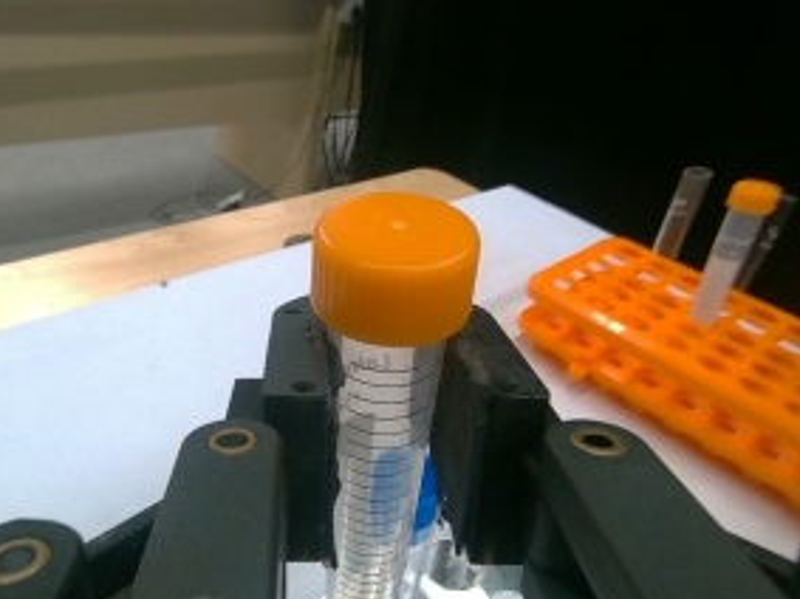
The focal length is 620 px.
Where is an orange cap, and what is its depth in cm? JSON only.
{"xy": [394, 269], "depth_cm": 7.8}
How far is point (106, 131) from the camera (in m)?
1.548
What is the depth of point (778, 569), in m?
0.064
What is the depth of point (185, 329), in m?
0.373
